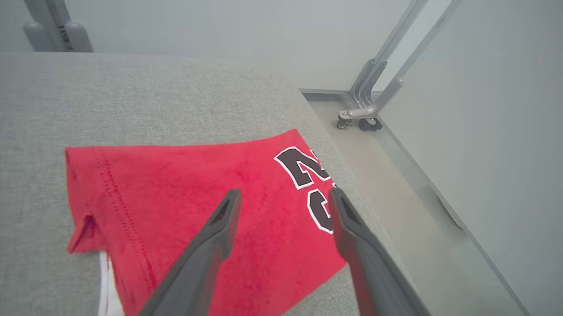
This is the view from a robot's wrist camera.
point (81,242) distance from lens	13.6 centimeters
range to point (359,51)	84.8 centimeters
point (400,172) depth	73.9 centimeters
point (393,144) farther than point (219,77) by	50.0 centimeters
distance from camera to point (181,11)	54.2 centimeters
range to point (231,65)	34.5 centimeters
